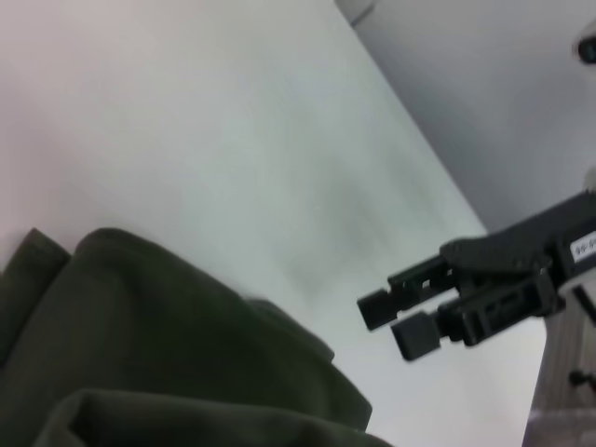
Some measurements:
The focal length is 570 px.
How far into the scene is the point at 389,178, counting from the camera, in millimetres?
About 512 millimeters.

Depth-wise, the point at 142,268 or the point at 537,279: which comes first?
The point at 537,279.

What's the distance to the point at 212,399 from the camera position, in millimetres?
About 290 millimeters.

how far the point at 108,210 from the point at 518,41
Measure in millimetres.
About 437 millimeters.

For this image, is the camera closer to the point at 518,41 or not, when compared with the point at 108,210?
No.

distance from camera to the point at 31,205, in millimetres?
About 277 millimeters.

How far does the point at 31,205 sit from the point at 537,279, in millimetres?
About 230 millimeters.

